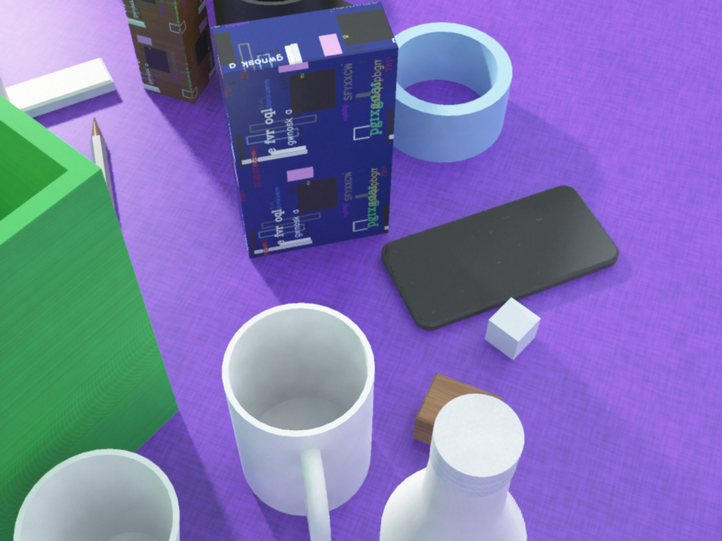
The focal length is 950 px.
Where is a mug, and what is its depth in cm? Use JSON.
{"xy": [301, 391], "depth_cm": 56.9}
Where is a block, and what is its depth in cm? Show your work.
Position in the image: (512, 328)
Opposite edges: (497, 348), (526, 309)
Apparent size = sqrt((526 - 497)^2 + (348 - 309)^2) = 49 px
True size: about 3.1 cm
Distance from the camera = focal length * true size / apparent size = 950 * 3.1 / 49 = 60.1 cm
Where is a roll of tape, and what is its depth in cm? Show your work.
Position in the image: (459, 65)
Opposite edges: (451, 162), (454, 23)
Apparent size = sqrt((454 - 451)^2 + (162 - 23)^2) = 139 px
True size: about 10.5 cm
Distance from the camera = focal length * true size / apparent size = 950 * 10.5 / 139 = 71.8 cm
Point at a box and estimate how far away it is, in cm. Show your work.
Position in the image: (310, 125)
Opposite edges: (229, 142), (394, 118)
Apparent size = sqrt((394 - 229)^2 + (142 - 118)^2) = 167 px
True size: about 9.7 cm
Distance from the camera = focal length * true size / apparent size = 950 * 9.7 / 167 = 55.2 cm
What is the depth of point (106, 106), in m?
0.72
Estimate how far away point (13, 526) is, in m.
0.49
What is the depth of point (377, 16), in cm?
52.9
